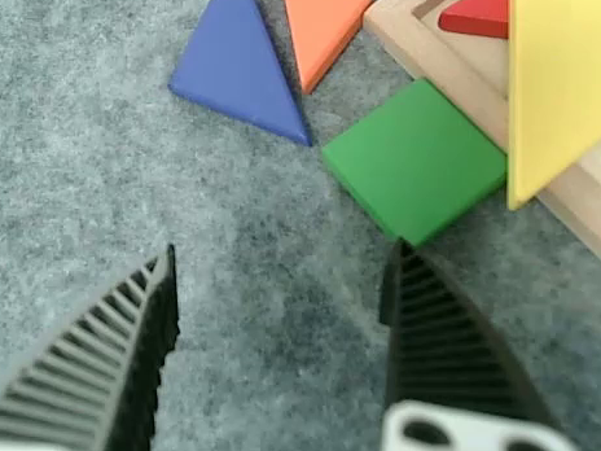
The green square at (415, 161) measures 0.036 meters across.
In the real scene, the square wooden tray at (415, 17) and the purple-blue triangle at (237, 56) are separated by 0.053 meters, point to point.
